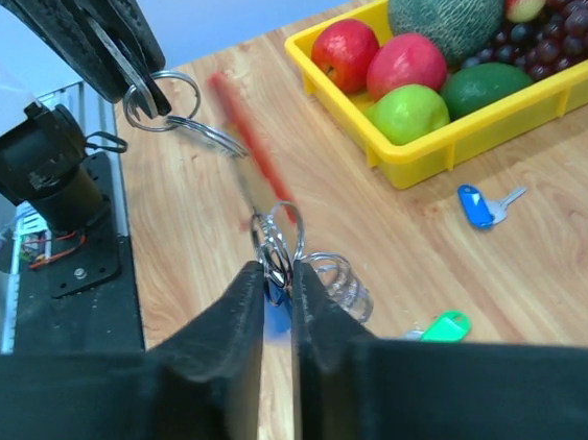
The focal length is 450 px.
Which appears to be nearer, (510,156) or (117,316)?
(117,316)

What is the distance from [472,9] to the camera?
0.447m

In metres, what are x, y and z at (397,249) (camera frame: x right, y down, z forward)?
(0.089, 0.026, 0.389)

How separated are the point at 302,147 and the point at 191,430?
0.456 meters

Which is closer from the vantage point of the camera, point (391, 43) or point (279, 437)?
point (279, 437)

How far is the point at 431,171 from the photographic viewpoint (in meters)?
0.422

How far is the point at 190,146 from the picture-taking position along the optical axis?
1.758ft

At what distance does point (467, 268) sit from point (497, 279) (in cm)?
2.4

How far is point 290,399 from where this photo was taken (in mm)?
326

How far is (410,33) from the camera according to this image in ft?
1.477

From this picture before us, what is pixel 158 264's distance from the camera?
1.410 ft

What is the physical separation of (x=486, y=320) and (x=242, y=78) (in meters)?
0.434

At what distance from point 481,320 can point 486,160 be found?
169mm

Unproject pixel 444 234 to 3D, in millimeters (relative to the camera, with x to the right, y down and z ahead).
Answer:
(129, 12, 391)

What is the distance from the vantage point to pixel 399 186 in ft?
1.389

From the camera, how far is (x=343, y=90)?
0.508 metres

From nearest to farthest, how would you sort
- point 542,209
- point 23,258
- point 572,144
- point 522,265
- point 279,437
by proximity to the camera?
point 279,437, point 522,265, point 542,209, point 572,144, point 23,258
